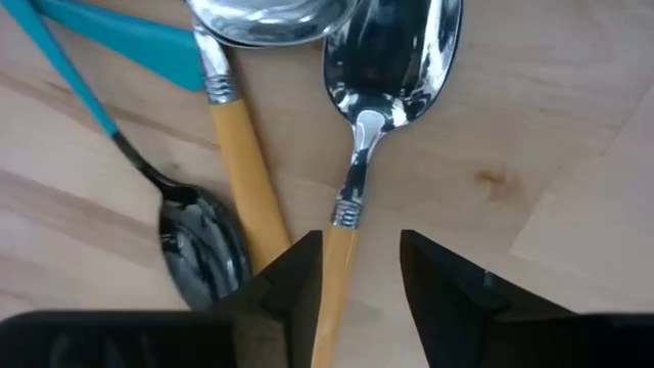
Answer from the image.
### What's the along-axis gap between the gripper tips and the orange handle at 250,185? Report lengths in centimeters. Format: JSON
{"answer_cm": 3}

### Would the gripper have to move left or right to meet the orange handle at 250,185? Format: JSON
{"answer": "left"}

